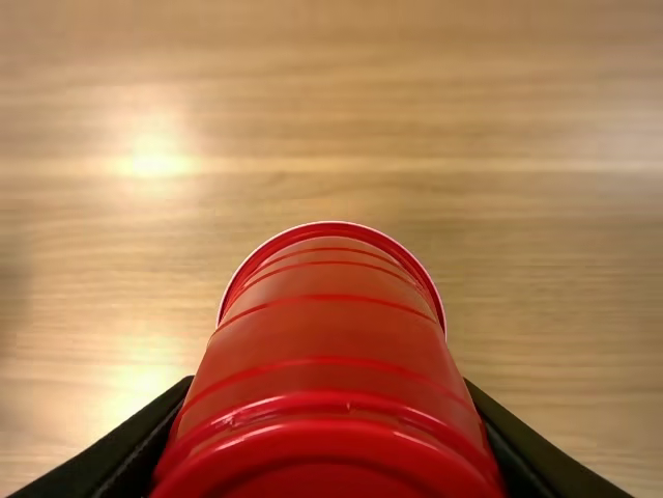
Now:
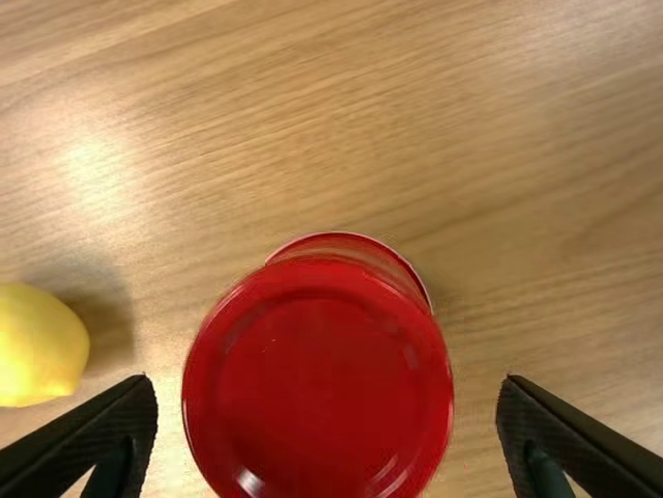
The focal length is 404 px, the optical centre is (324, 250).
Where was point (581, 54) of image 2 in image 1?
out of view
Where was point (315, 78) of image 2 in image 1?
[564, 249]
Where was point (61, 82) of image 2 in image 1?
[372, 184]
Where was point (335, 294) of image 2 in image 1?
moved
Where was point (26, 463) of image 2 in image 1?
on the gripper
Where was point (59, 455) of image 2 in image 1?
on the gripper
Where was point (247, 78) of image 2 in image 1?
[513, 231]
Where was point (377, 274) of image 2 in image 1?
moved
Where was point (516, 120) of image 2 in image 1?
out of view
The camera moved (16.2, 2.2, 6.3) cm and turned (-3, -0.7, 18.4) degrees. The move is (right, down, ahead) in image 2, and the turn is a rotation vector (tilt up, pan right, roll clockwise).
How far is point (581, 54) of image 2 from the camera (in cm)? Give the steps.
Match in image 1: out of view, so can't triangulate
Depth ≈ 20.0 cm
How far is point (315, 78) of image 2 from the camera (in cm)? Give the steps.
Match in image 1: (564, 249)
Lens distortion: small
With the camera's turn undone = (564, 249) rotated by (3, 0.7, -18.4) degrees = (556, 150)
Disparity in x = 556 − 315 = 241 px
Pixels from centre = 556 − 324 = 232 px
Depth = (focal length × move right − pixels from centre × move ahead) ÷ disparity = (404 × 16.2 − 232 × 6.3) ÷ 241 = (6544.8 − 1461.6) ÷ 241 = 5083.2 ÷ 241 = 21.1 cm
